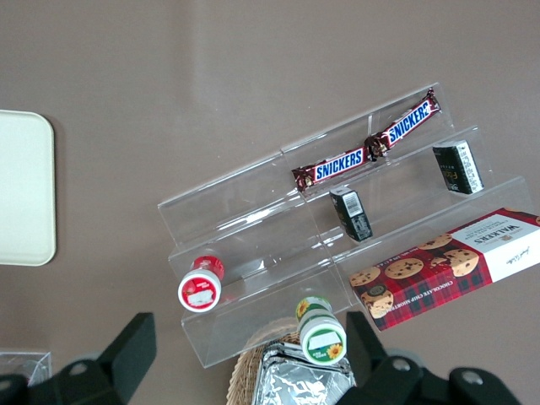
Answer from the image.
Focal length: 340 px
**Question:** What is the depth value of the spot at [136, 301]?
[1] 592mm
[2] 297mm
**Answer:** 1

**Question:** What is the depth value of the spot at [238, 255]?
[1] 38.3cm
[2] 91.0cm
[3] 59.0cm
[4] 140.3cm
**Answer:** 3

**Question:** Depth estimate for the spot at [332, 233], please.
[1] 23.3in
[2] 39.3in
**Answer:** 1

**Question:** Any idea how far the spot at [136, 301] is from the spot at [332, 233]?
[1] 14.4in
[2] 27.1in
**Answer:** 1

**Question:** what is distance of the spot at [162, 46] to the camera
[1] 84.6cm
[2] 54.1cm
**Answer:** 2

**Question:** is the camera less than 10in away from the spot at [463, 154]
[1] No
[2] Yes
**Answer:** 1

